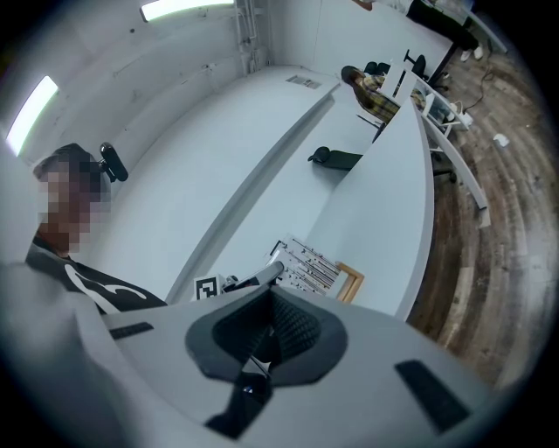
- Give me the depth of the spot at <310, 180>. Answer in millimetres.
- 1219 millimetres
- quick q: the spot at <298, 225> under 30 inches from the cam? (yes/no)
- no
